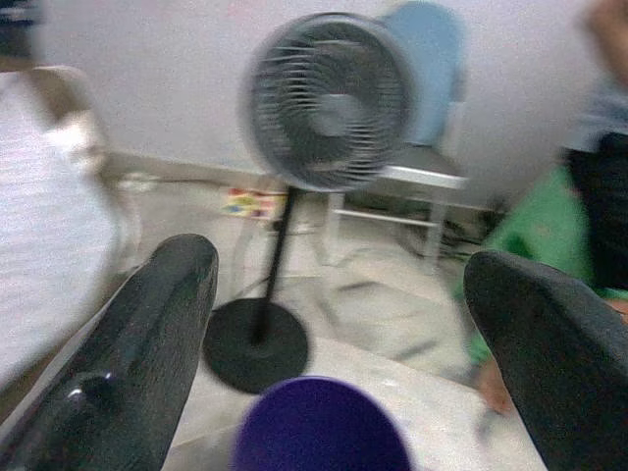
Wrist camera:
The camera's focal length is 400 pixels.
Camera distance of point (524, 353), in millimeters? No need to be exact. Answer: Looks like 77 mm.
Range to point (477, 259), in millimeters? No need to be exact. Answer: Somewhere near 97 mm.
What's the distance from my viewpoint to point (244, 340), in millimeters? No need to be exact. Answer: Roughly 1001 mm from the viewpoint.
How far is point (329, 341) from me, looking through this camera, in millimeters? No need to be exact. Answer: Approximately 1099 mm.
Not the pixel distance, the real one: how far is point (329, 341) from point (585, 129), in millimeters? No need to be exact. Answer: Just about 837 mm.
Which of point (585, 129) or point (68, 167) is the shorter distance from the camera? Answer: I'd say point (68, 167).
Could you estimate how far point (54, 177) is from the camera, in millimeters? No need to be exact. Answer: 253 mm, roughly.
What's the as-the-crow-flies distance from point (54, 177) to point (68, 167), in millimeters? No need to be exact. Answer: About 30 mm apart.
